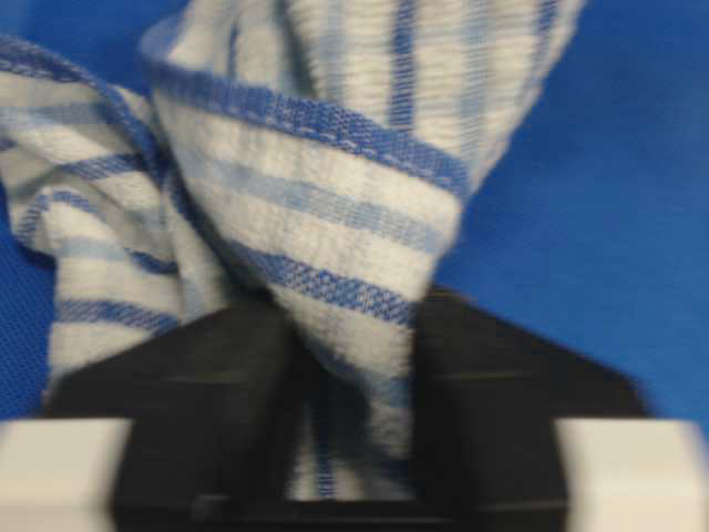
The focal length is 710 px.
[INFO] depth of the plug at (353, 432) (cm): not in view
